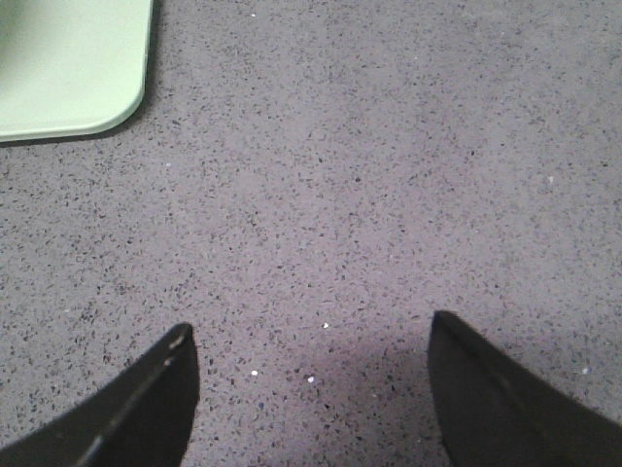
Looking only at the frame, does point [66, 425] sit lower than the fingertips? yes
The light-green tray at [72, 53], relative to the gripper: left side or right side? left
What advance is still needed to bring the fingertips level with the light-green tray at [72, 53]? 0.266 meters
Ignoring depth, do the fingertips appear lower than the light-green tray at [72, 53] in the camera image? yes
